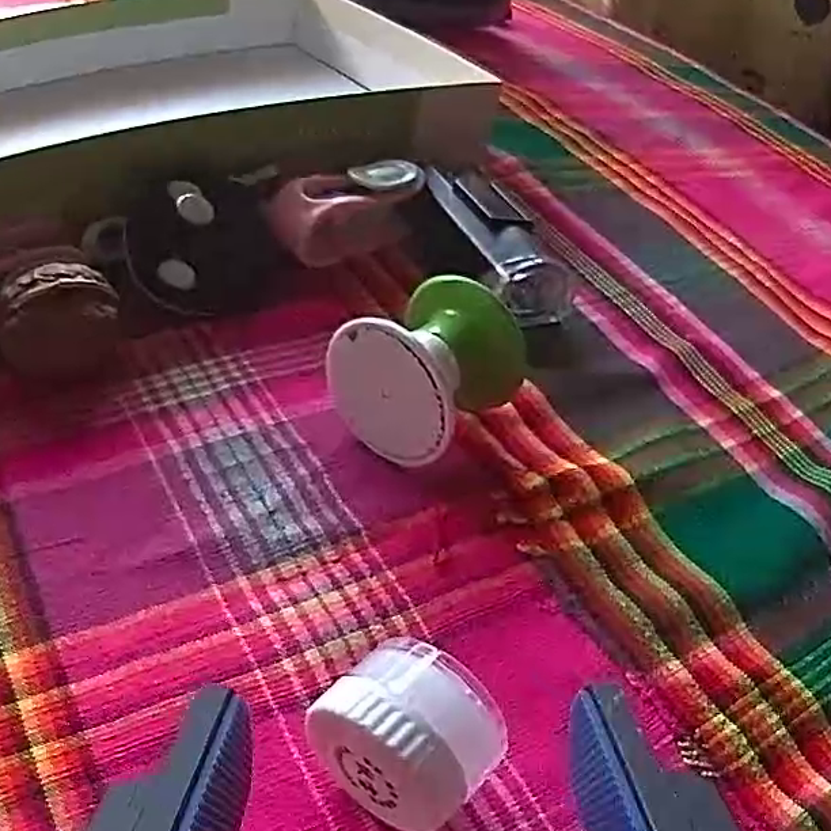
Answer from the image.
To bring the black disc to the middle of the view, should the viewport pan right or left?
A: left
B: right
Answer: A
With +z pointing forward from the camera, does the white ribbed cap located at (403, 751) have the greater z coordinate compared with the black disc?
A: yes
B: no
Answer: B
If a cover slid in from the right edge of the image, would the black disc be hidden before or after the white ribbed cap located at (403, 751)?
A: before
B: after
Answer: B
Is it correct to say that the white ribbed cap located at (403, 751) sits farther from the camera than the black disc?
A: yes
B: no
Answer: B
